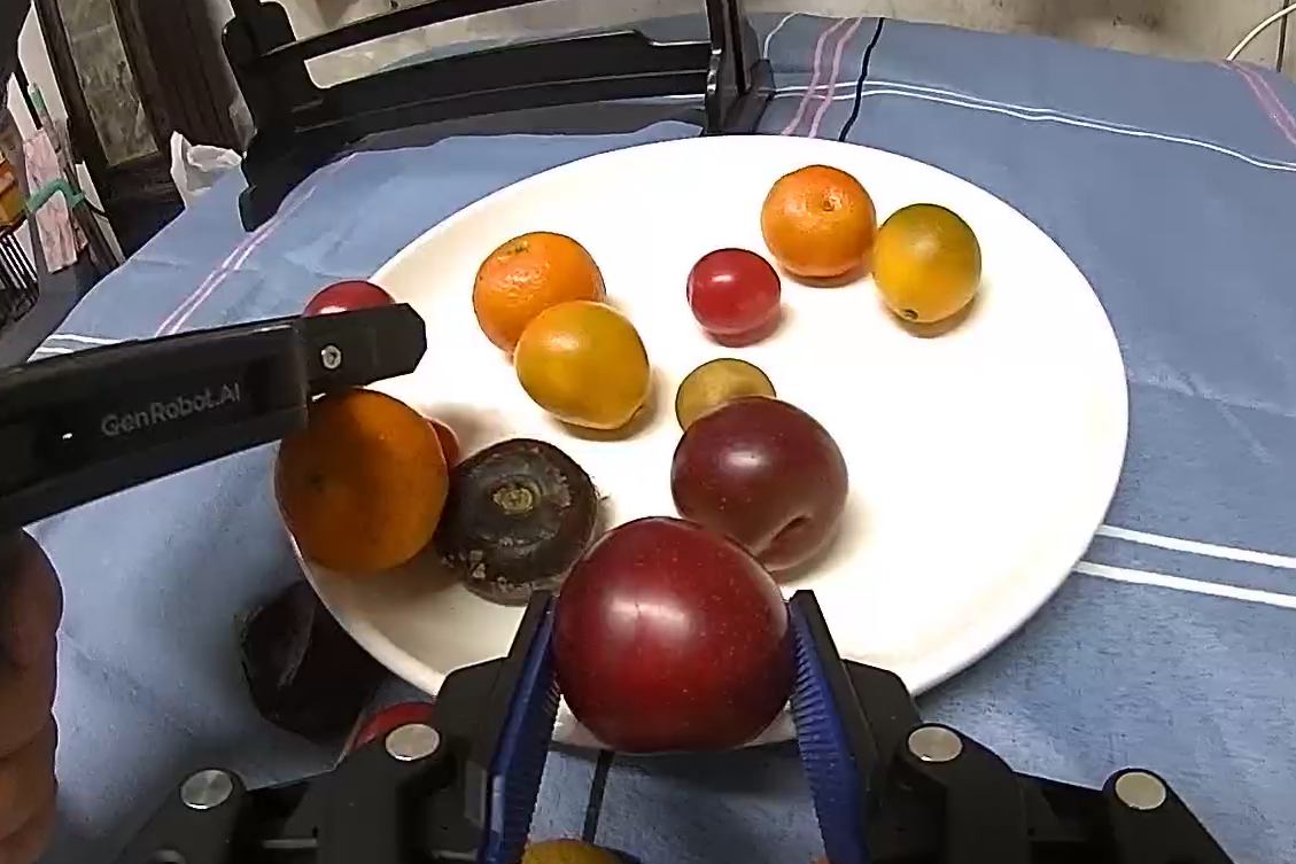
If the photo were rotated 90 degrees clockwise, which would be further right: the dark brown fruit at <517, 518> or the small tomato at <731, 296>?
Answer: the small tomato
Scanning the picture left to right like English text, which would you reach first, the small tomato at <731, 296> or the dark brown fruit at <517, 518>?
Answer: the dark brown fruit
Which way would a fan aimed from the small tomato at <731, 296> at the dark brown fruit at <517, 518> push the air, right or left as seen by the camera?
Answer: left
Suppose the dark red plum and the small tomato at <731, 296> were aligned directly in front of the lens, one behind the other. Which would be hidden, the dark red plum or the small tomato at <731, 296>?
Answer: the small tomato
